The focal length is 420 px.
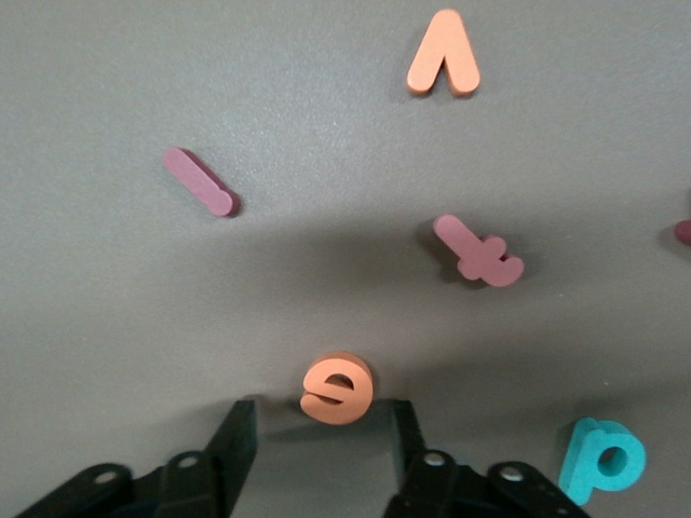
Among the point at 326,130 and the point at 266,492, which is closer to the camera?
the point at 326,130

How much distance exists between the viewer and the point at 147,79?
13.9cm

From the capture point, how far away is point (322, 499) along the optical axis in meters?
0.163

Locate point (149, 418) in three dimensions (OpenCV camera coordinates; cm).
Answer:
(-7.6, 5.9, 15.9)

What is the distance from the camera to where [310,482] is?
0.533 ft

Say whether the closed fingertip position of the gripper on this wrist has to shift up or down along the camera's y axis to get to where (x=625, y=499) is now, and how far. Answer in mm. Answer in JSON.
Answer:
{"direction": "down", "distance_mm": 29}

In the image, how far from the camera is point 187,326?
0.502ft

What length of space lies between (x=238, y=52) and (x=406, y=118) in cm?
6.0

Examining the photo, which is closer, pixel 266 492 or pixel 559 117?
pixel 559 117

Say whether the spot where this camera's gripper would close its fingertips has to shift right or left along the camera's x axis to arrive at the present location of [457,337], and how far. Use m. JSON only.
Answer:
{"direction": "right", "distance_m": 0.050}

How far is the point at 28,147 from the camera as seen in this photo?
0.471 ft

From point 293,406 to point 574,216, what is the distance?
12.2cm

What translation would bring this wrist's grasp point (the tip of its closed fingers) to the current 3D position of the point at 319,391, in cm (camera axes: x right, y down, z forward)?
(0.0, -1.7, -1.6)

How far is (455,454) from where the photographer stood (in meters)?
0.159

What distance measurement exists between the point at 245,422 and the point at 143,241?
7.4 centimetres

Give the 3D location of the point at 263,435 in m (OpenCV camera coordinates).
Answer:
(-0.032, 0.066, 0.159)

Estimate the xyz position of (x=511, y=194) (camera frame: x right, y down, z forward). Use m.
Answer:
(0.055, -0.024, 0.142)

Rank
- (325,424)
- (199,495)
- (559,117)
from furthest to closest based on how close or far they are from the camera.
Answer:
1. (325,424)
2. (559,117)
3. (199,495)

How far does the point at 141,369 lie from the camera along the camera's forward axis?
156mm

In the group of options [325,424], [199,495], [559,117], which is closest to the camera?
[199,495]

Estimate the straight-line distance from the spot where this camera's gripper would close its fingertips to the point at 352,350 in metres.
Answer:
0.035

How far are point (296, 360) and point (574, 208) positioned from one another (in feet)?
0.367

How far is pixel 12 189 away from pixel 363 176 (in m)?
0.124

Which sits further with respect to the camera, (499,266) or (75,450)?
(75,450)

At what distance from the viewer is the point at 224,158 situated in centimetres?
14.3

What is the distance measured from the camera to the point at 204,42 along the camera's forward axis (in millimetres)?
137

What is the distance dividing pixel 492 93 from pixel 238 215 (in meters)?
0.095
